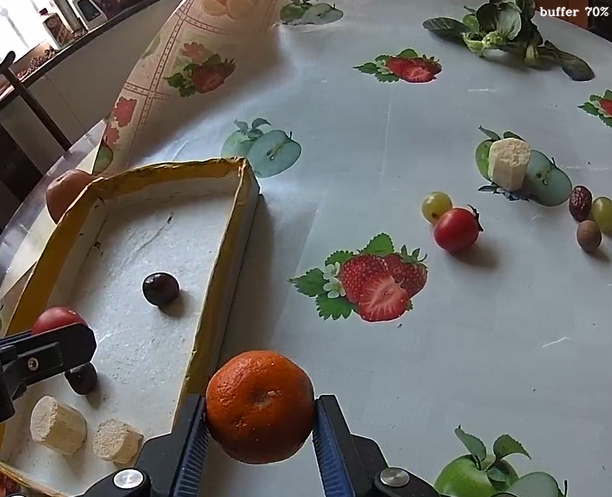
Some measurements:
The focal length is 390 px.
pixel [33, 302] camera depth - 28 centimeters
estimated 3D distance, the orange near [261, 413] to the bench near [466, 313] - 17 centimeters
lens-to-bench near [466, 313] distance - 23 centimeters
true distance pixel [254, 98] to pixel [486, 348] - 35 centimeters
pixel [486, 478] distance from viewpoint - 16 centimeters
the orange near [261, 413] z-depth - 10 centimeters
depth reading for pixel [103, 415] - 23 centimeters
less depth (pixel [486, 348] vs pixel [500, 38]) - Pixel [486, 348]
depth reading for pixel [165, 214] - 36 centimeters
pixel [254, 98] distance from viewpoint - 42 centimeters
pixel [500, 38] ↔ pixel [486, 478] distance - 43 centimeters
